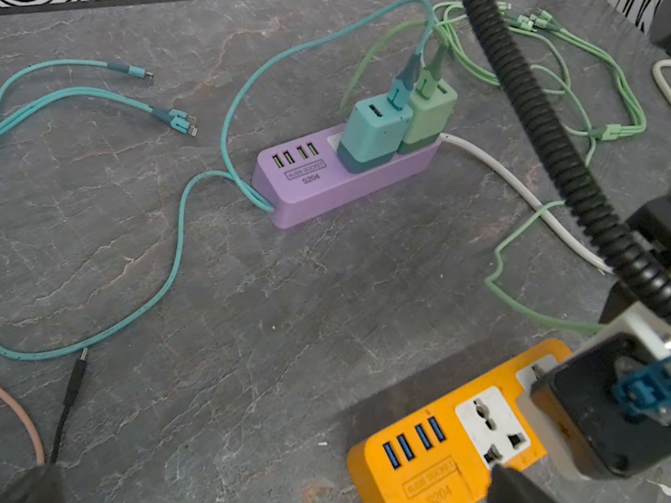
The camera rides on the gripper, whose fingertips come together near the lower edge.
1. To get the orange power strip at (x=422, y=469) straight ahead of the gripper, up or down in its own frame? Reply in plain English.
To aim directly at the orange power strip at (x=422, y=469), the end effector must shift, in its own frame, down.
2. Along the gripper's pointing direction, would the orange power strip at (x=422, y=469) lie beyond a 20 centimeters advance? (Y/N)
N
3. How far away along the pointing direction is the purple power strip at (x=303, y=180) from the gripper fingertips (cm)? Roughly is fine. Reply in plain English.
Estimated 25 centimeters.
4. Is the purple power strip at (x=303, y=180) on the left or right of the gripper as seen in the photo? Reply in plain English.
Right.
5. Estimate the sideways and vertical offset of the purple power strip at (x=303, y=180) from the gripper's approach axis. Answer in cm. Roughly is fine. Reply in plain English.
Go 2 centimeters to the right and 3 centimeters down.
